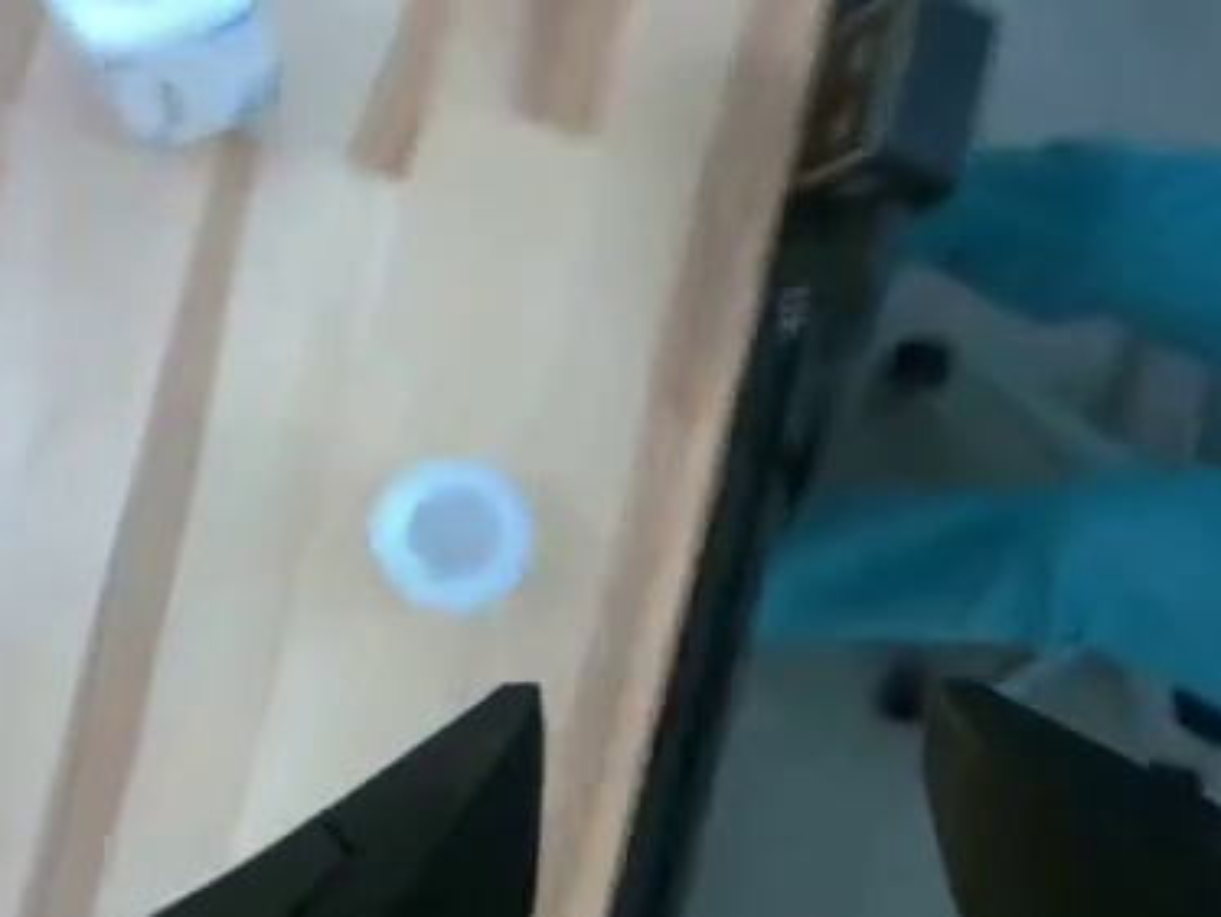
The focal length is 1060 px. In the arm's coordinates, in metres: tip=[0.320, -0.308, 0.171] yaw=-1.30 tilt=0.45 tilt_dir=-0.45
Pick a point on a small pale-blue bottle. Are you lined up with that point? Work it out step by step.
Small pale-blue bottle: at (452, 536)
Going straight down, the gripper lands at: (480, 609)
Offset right in the image ≈ -0.007 m
Offset up in the image ≈ 0.019 m
Image right, in the arm's axes = (cos(yaw), sin(yaw)) = (cos(-1.30), sin(-1.30)) = (0.267, -0.964)
Image up, in the arm's axes = (-sin(yaw), cos(yaw)) = (0.964, 0.267)
Move = offset right × image right + offset up × image up = -0.007 × (0.267, -0.964) + 0.019 × (0.964, 0.267) = (0.016, 0.012) m
New position = tip + move = (0.320, -0.308) + (0.016, 0.012) = (0.336, -0.296) m
Length of the move = √(0.016² + 0.012²) = 0.02000 m
Lined up (within 0.02 m)? 0.02000 ≥ 0.02, so no
